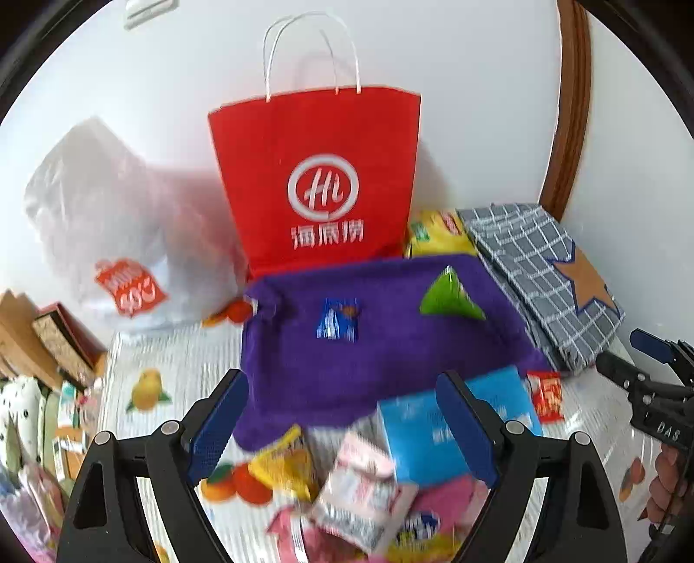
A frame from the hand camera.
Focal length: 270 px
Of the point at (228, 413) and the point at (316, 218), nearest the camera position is the point at (228, 413).
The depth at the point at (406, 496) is 0.159 meters.
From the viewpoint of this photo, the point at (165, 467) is 0.049 meters away.
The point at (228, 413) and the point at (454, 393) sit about 0.087 meters from each other.
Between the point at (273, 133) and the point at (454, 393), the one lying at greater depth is the point at (273, 133).
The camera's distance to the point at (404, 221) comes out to 0.345 meters.
